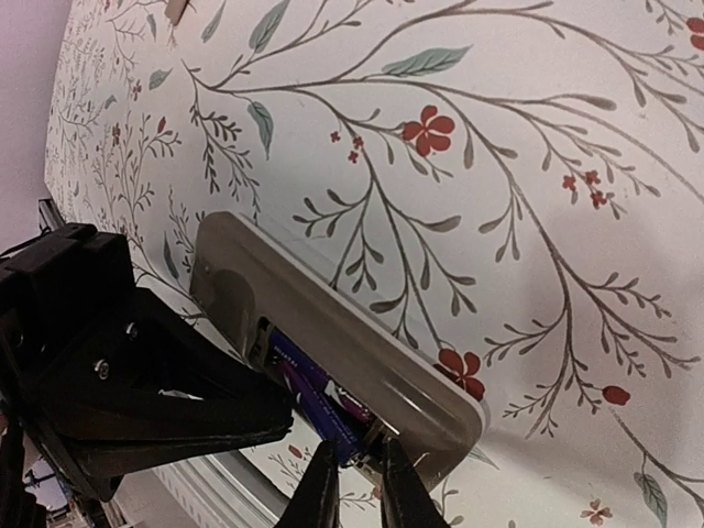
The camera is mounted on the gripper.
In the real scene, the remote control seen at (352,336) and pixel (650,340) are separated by 85 mm, point to point.
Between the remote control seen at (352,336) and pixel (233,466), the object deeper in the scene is pixel (233,466).
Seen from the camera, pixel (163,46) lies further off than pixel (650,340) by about 109 mm.
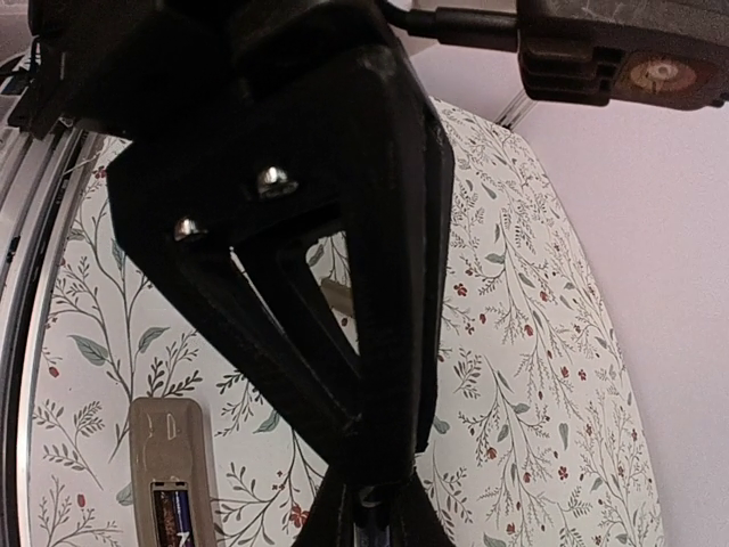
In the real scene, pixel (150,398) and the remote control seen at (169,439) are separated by 29 mm, point to point.
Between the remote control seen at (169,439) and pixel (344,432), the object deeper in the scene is the remote control seen at (169,439).
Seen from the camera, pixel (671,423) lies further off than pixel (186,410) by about 204 mm.
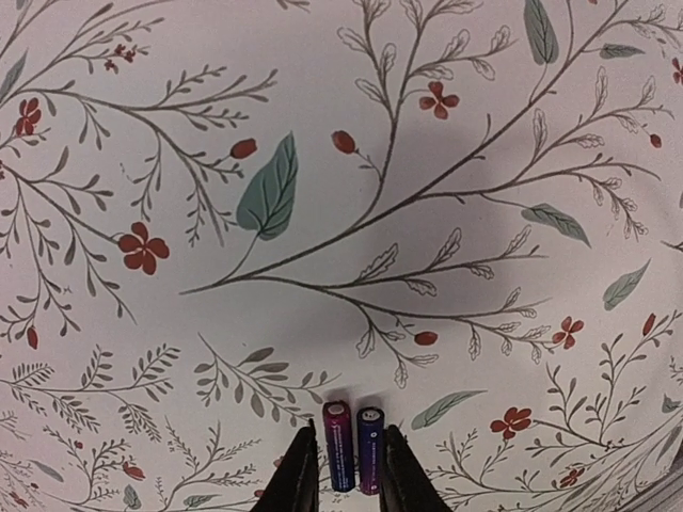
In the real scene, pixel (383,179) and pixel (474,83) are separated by 44 mm, point to point.
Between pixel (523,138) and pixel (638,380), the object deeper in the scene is pixel (638,380).
